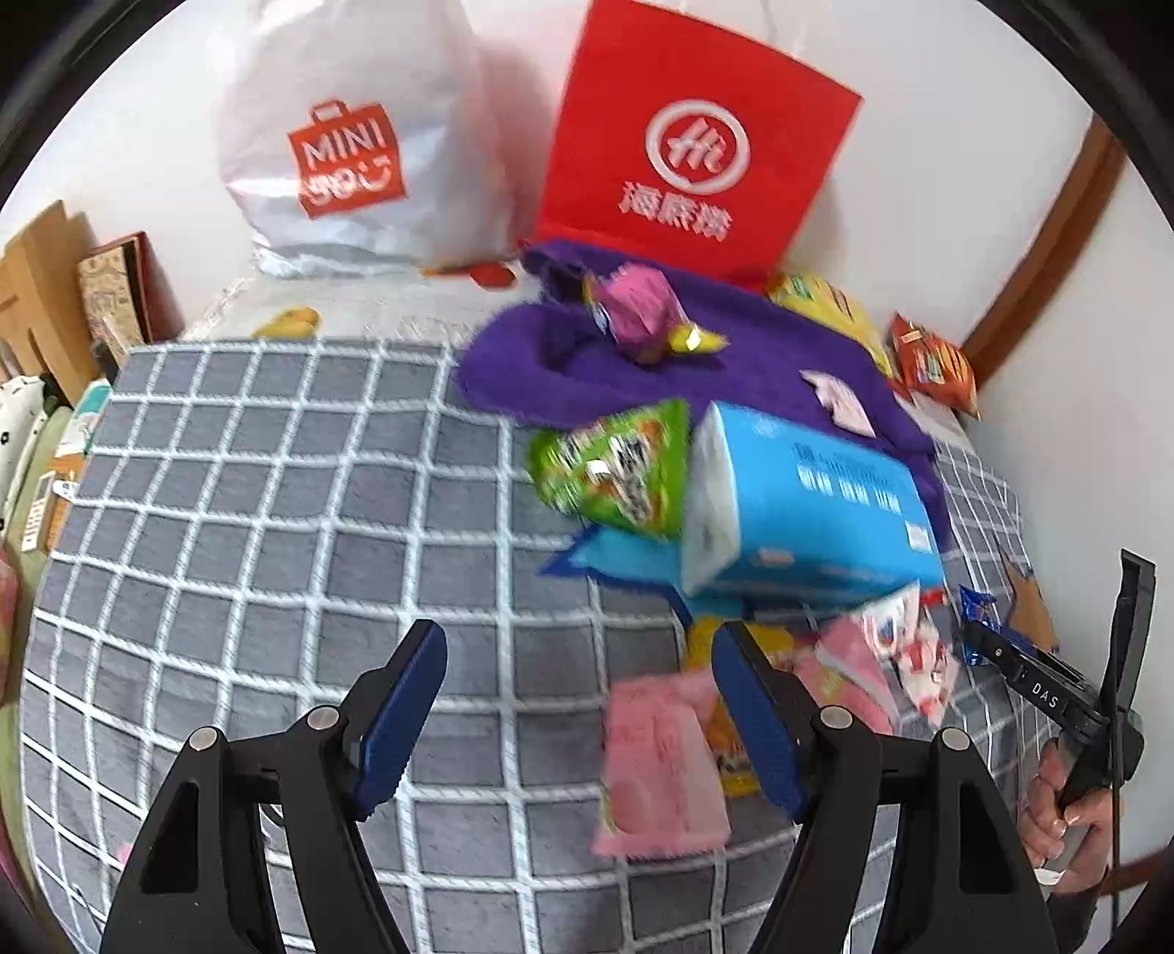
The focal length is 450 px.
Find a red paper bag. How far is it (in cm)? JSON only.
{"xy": [698, 147], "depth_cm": 26.3}
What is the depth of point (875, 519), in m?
0.20
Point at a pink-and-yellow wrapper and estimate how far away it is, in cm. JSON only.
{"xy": [638, 312], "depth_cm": 24.6}
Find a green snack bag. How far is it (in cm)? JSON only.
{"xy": [616, 470], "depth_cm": 19.5}
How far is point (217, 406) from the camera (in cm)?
20.1
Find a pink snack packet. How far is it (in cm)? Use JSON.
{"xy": [660, 764], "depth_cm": 13.5}
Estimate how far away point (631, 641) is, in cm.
19.5
